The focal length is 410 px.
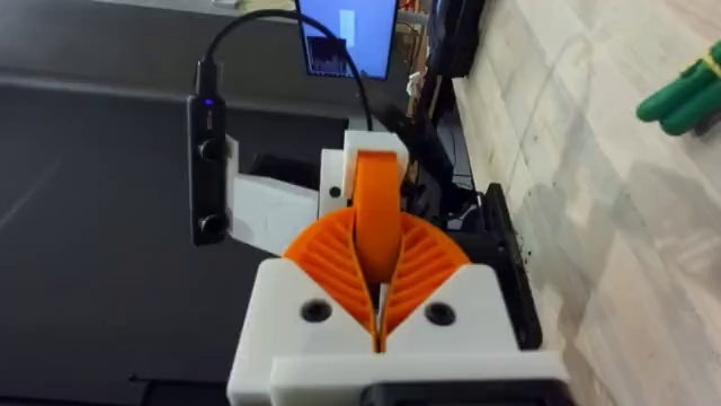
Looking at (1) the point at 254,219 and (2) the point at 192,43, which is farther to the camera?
(2) the point at 192,43

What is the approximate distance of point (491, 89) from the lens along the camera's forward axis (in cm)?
55.6

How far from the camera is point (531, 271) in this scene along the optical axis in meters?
0.390

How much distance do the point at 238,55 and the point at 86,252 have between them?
2.000 m

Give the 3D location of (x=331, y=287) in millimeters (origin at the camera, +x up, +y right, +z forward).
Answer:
(-27, -10, 121)

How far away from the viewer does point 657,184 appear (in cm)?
24.3

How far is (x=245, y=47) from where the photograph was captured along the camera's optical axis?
353.3 centimetres

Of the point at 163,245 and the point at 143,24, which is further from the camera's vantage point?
the point at 143,24

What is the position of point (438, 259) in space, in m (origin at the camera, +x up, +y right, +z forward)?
(-0.020, 0.024, 0.134)

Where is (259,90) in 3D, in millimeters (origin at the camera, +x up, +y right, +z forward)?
(967, -959, 3750)

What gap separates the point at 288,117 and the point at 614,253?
3896 millimetres

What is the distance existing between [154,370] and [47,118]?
2.471 m

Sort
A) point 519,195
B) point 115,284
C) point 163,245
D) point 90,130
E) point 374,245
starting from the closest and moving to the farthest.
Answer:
point 374,245
point 519,195
point 115,284
point 163,245
point 90,130

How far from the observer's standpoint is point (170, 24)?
338.5cm

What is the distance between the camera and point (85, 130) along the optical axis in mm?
3230

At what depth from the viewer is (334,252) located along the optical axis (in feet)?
0.447

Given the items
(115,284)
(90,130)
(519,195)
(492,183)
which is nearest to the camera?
(519,195)

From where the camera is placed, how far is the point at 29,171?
112.25 inches

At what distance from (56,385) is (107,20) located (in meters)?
2.833

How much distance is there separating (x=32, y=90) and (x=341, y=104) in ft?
8.612

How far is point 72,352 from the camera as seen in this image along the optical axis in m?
1.996

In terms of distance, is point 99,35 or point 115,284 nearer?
point 115,284

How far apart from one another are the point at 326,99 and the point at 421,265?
382.9 cm
